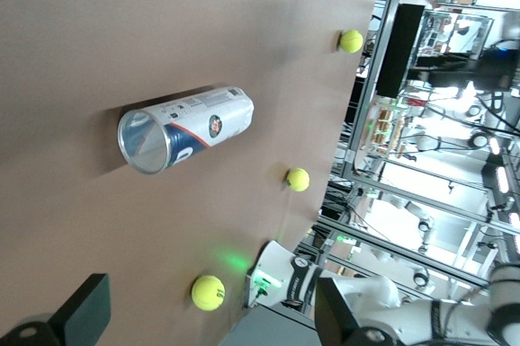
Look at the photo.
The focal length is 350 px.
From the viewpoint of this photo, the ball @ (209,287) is 27.4 inches away.
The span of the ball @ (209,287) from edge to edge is 2.6 inches.
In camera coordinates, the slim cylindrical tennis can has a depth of 14.8 inches.
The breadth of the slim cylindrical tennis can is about 2.8 inches.
